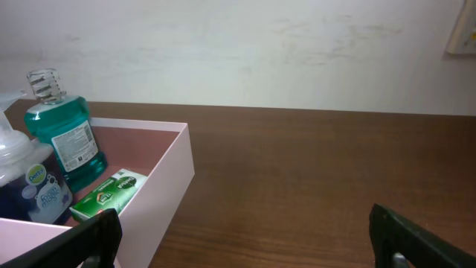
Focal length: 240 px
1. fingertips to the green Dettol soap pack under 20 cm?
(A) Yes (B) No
B
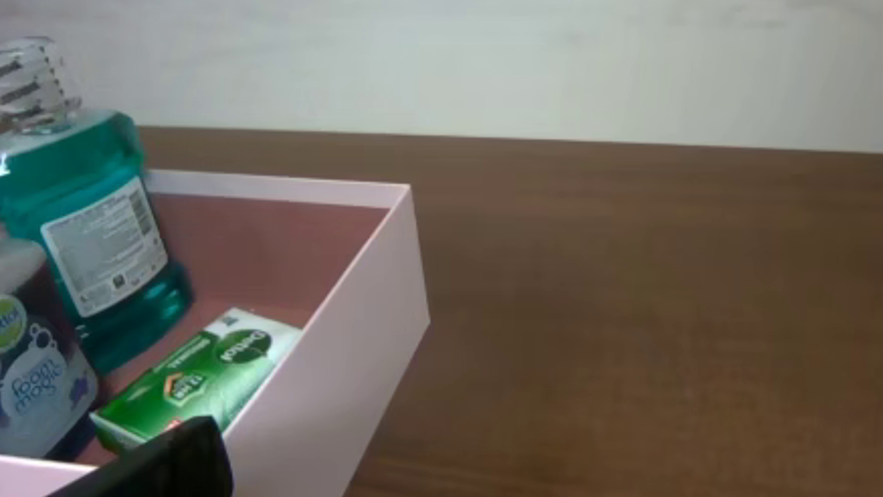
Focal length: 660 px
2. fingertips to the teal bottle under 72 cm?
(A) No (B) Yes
B
